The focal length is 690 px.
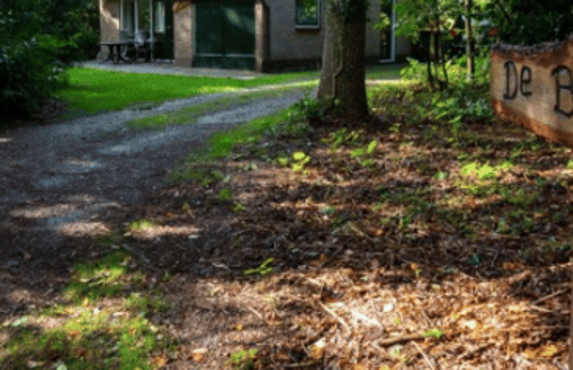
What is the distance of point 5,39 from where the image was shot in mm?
10904

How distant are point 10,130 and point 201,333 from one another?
299 inches

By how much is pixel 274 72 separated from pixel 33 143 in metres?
13.0

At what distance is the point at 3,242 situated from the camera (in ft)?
17.8

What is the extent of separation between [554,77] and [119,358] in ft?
8.11

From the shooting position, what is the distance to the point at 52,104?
1268 cm

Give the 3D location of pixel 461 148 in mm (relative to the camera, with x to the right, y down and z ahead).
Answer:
(1708, -380, 6992)

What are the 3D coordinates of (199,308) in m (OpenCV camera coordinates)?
(-0.52, 0.71, 4.10)

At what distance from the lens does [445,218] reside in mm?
5092

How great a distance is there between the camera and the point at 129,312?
4.09 meters

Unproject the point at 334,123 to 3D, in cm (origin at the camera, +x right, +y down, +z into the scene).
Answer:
(58, -79, 868)

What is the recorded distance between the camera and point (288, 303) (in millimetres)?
4045

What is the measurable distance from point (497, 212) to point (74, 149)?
5.64 m

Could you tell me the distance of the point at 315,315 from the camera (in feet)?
12.7

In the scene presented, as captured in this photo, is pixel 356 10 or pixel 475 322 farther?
pixel 356 10

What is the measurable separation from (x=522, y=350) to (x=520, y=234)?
56.1 inches

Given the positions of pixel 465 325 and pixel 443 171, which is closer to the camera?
pixel 465 325

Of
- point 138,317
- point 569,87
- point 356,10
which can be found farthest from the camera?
point 356,10

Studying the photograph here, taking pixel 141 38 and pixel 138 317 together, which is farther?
pixel 141 38

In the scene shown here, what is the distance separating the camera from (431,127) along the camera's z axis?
26.7 ft

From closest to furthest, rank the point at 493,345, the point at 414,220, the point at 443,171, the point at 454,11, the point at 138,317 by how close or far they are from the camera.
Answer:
the point at 493,345
the point at 138,317
the point at 414,220
the point at 443,171
the point at 454,11

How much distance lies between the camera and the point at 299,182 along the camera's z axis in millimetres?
6428

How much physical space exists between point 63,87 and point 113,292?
12295 millimetres
